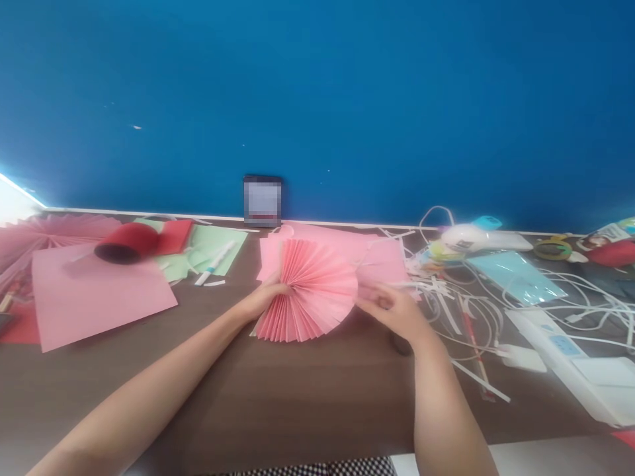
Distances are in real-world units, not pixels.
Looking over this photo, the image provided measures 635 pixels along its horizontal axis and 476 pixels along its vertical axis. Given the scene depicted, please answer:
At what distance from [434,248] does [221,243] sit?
1.376 feet

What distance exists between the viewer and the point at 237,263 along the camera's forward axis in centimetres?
41.5

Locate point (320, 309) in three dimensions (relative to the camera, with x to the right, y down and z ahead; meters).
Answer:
(0.004, 0.149, 0.332)

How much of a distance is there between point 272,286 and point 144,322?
21.5 cm

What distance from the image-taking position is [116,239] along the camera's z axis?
0.34 m

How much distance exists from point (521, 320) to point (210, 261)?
59.6 centimetres

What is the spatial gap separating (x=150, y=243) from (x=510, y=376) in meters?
0.67

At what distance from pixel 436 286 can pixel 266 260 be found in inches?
14.13

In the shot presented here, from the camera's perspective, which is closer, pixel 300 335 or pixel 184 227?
pixel 300 335

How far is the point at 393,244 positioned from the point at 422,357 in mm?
321

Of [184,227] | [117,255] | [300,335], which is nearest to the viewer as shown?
[300,335]

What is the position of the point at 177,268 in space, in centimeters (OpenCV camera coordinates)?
(-25.7, 7.4, 36.9)

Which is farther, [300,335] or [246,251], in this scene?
[246,251]

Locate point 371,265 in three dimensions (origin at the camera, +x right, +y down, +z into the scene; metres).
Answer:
(0.117, 0.081, 0.474)

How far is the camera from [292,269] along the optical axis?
13.57 inches

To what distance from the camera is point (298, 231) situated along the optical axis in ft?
1.68

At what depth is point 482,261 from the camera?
0.53m

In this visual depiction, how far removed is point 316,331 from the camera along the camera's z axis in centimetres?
30.4

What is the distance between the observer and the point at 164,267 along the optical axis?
1.187 ft

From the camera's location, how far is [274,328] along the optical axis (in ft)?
1.01

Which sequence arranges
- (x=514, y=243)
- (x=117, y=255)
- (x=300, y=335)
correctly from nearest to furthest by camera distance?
(x=300, y=335)
(x=117, y=255)
(x=514, y=243)

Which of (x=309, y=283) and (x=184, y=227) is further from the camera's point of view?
(x=184, y=227)

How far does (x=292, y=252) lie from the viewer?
358 mm
